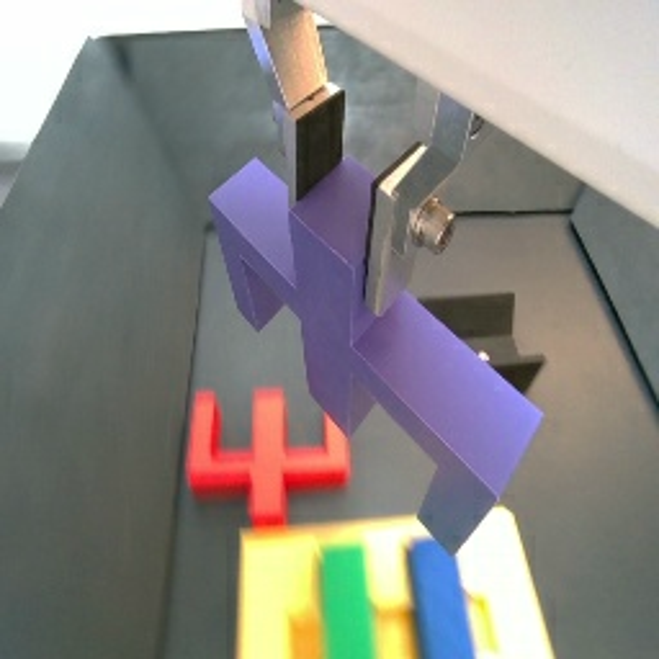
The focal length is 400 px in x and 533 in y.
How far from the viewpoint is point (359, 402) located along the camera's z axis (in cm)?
21.0

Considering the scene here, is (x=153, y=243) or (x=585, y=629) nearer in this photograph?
(x=585, y=629)

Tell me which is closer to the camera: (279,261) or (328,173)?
(328,173)

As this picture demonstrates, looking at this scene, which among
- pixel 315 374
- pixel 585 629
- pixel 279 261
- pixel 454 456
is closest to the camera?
pixel 454 456

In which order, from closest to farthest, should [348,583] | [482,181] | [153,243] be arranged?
1. [348,583]
2. [153,243]
3. [482,181]

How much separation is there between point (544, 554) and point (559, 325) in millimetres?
228

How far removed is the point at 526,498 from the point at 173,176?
0.530 meters

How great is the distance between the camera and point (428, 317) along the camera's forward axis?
0.171 m

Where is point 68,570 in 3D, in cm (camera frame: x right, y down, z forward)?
(-19.2, 13.5, 30.3)

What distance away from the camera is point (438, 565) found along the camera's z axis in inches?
11.81

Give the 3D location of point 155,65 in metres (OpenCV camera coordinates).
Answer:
(-0.233, -0.281, 0.562)

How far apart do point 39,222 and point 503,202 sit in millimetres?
592

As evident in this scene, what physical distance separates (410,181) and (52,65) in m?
0.940

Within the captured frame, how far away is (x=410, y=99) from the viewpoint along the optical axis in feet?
1.893

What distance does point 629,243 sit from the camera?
0.537 metres

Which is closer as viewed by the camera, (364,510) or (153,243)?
(364,510)

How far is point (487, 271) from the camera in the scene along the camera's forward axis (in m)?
0.550

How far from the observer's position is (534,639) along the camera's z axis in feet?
0.989

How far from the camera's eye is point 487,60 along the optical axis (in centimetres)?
6.3

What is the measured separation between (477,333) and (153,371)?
37.5 centimetres

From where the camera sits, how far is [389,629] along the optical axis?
0.325 meters

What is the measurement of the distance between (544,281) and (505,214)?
4.33 inches

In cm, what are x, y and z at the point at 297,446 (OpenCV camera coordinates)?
(-2.6, 9.1, 43.1)
